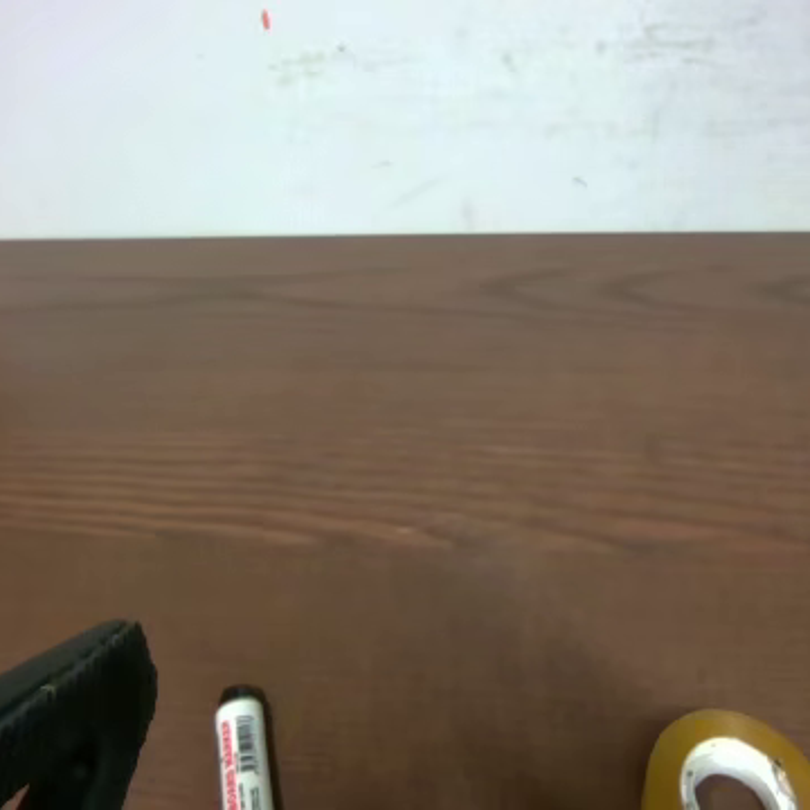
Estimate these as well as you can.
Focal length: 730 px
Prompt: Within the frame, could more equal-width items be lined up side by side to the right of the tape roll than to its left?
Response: no

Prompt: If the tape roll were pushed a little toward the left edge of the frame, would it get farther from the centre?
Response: no

